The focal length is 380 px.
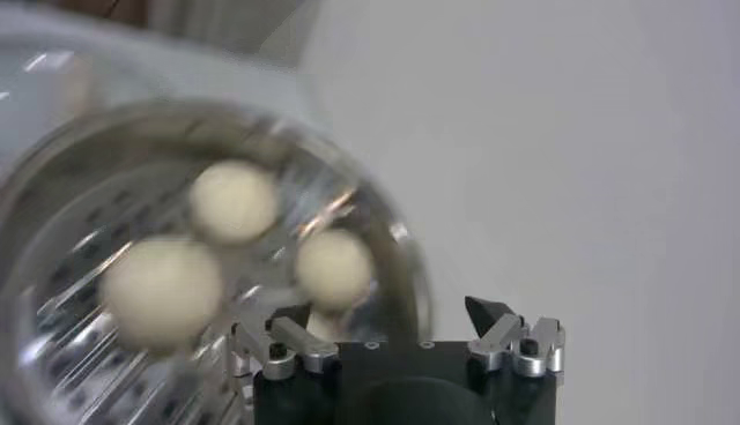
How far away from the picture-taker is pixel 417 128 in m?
0.605

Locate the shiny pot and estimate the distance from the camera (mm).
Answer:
(69, 173), 276 mm

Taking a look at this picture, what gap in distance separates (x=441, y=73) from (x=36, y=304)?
20.92 inches

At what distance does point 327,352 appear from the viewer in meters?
0.147

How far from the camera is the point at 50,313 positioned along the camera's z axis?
243mm

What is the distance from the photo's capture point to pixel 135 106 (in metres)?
0.282

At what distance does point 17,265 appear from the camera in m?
0.244

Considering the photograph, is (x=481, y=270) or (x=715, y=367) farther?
(x=481, y=270)

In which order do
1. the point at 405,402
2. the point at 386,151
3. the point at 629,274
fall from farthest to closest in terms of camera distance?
1. the point at 386,151
2. the point at 629,274
3. the point at 405,402

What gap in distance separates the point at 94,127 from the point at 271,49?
786 millimetres

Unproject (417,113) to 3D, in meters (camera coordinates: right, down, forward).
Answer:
(0.071, -0.168, 0.604)

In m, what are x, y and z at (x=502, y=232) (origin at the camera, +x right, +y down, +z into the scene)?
(0.171, 0.017, 0.504)

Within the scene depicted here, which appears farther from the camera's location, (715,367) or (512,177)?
(512,177)

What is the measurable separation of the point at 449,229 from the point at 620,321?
24.5cm

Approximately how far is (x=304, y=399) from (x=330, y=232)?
0.242 m

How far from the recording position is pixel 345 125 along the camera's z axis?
73.9 centimetres

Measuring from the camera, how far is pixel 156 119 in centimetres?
30.5

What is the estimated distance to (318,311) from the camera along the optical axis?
13.62 inches
